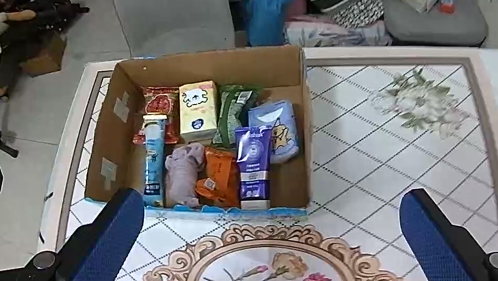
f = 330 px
To move the purple tube at pixel 253,166 onto the spot where the yellow tissue pack at pixel 198,109 is, which way and how far in camera left/right, up/down and forward/back?
Answer:
9.6 centimetres to the left; 8.5 centimetres up; 5.4 centimetres forward.
In this photo, which way must the yellow tissue pack travel vertically to reach the purple plush toy: up or down?
Answer:
Down.
